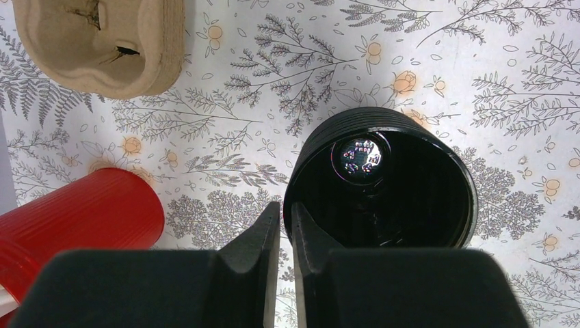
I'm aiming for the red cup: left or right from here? The lateral correction needed for the red cup is to the left.
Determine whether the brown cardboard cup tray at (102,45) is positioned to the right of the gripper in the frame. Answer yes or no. No
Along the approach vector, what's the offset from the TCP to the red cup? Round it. The approach depth from the fingertips to the red cup is about 4cm.
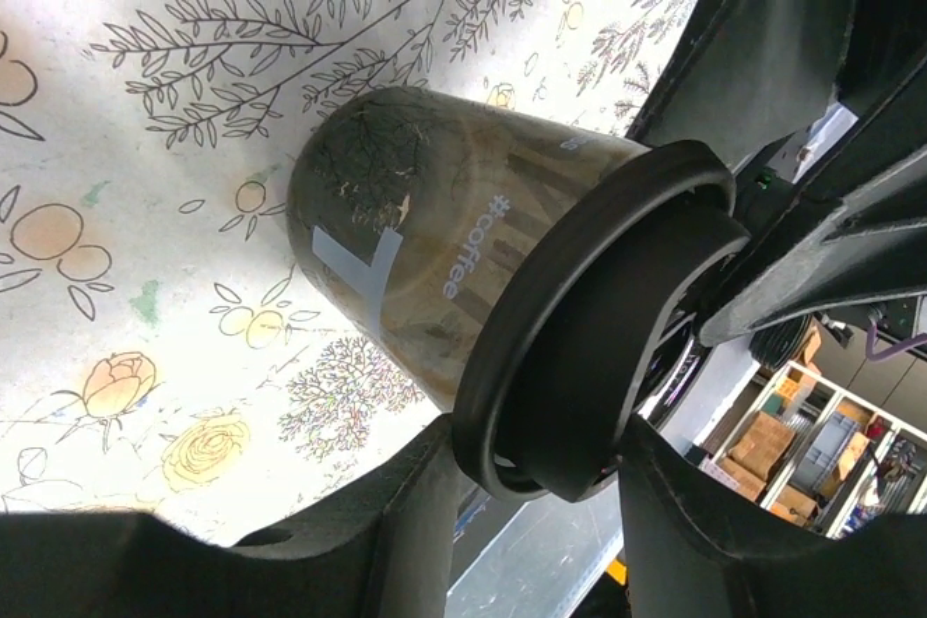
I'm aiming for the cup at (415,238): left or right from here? The lateral correction needed for the cup at (415,238) is to the left.
